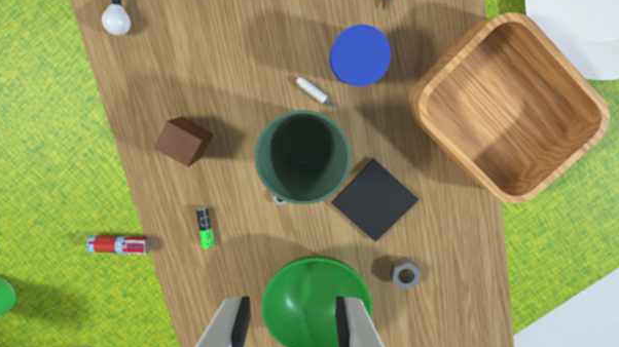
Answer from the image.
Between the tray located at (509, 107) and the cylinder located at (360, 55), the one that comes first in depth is the cylinder.
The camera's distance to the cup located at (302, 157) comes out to 45.6 cm.
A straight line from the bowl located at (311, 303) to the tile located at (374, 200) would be 16.0 cm long.
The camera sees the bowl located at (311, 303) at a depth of 50.1 cm.
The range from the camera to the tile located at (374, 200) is 46.3 cm.
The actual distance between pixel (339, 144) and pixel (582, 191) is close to 31.1 cm.
